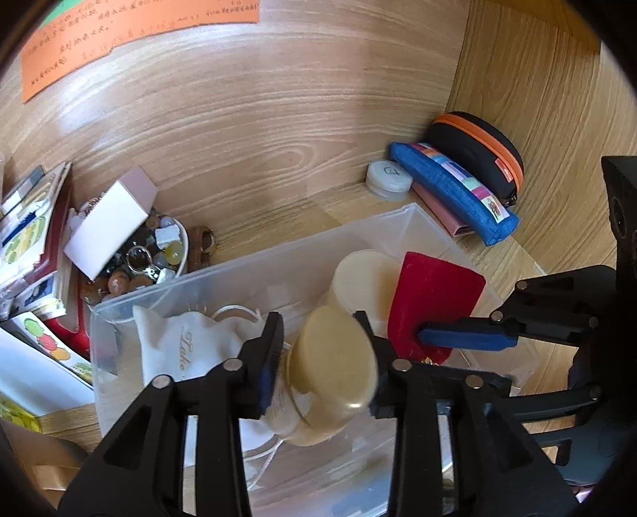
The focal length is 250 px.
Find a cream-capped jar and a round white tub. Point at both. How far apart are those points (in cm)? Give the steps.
Cream-capped jar: at (362, 278), depth ≈ 14.5 cm
Round white tub: at (388, 179), depth ≈ 30.4 cm
Offset in the image plane ≈ 13.4 cm
Depth offset = 30.4 − 14.5 = 15.9 cm
Total distance = √(offset in the image plane² + depth offset²) = √(13.4² + 15.9²) = 20.8 cm
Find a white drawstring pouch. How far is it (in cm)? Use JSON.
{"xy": [187, 350], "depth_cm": 11.8}
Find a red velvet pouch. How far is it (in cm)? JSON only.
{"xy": [434, 298], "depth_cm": 12.5}
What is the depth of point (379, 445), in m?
0.135
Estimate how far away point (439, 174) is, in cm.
26.9
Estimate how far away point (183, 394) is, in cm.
6.4
